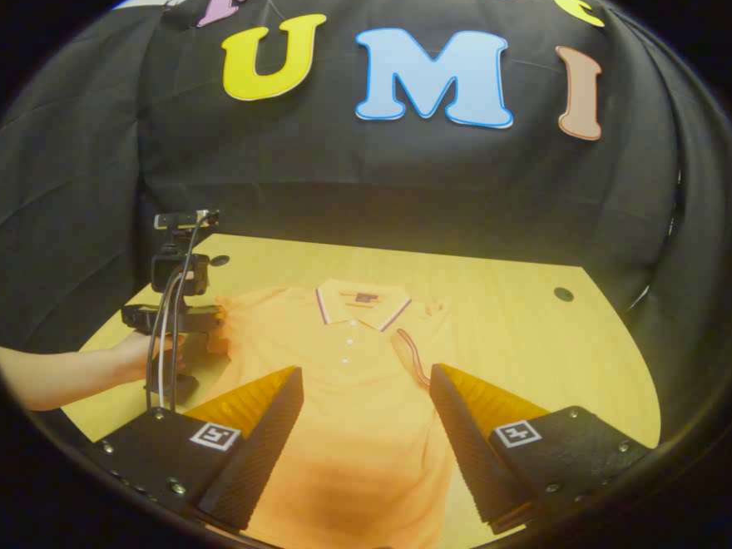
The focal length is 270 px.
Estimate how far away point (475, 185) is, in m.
0.56
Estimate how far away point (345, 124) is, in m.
0.55
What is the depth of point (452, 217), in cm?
61.5
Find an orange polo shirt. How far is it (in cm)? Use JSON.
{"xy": [359, 388], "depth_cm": 33.1}
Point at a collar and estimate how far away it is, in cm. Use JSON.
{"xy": [385, 300], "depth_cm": 49.5}
